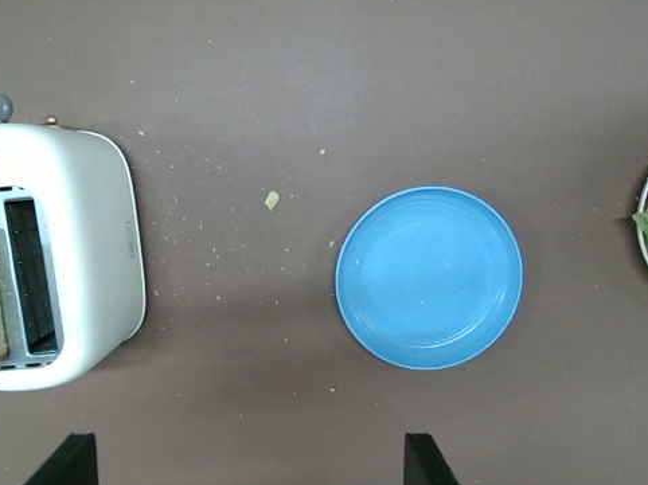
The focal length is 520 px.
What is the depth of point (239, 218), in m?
0.57
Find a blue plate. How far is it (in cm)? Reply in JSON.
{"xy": [429, 278], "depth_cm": 56.9}
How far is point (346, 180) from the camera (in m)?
0.56
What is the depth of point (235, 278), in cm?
57.9
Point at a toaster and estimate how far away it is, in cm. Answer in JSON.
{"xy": [53, 191], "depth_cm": 41.1}
